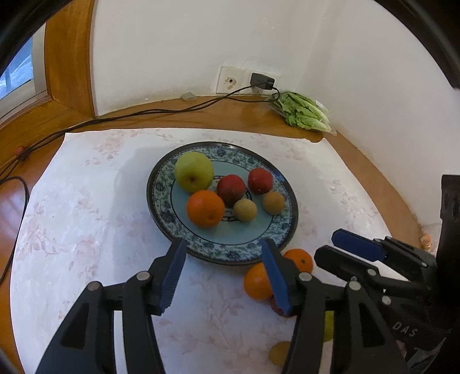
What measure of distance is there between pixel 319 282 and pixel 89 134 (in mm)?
366

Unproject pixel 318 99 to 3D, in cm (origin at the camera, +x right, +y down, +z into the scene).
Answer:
(39.2, -39.6, 56.8)

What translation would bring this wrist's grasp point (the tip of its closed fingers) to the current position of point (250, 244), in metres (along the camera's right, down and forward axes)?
(0.028, 0.013, 0.040)

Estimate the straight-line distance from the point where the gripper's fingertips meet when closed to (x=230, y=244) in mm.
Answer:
39

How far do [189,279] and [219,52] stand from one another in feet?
1.638

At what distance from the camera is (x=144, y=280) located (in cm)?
7.0

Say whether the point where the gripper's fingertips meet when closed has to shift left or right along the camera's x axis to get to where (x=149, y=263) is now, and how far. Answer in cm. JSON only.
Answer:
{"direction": "left", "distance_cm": 6.6}

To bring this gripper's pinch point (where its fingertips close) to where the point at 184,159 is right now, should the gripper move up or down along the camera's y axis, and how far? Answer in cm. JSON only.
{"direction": "up", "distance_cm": 7.2}

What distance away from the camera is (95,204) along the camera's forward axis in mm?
162

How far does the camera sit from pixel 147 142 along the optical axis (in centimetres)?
25.2

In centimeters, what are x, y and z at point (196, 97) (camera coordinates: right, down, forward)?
(-6.9, -26.0, 40.7)

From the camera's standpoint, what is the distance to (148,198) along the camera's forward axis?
6.37 inches

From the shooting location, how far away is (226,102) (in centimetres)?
43.0

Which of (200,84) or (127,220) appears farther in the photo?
(200,84)

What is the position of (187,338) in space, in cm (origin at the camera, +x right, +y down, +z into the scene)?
(-2.8, 11.6, 10.7)

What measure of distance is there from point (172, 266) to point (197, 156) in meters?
0.120

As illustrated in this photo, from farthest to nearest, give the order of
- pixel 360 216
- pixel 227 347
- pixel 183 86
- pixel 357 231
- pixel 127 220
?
pixel 183 86
pixel 360 216
pixel 357 231
pixel 127 220
pixel 227 347

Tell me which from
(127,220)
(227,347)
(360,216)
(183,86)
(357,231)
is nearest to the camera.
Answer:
(227,347)

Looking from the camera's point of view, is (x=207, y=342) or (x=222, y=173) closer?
(x=207, y=342)

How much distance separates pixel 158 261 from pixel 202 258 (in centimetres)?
5.6

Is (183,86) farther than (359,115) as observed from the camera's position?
No

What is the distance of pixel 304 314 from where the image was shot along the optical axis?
51 mm

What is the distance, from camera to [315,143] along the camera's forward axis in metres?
0.394

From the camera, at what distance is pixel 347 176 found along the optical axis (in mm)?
317

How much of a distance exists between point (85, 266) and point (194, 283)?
106mm

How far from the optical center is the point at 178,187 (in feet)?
0.650

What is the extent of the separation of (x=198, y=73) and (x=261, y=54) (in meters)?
0.232
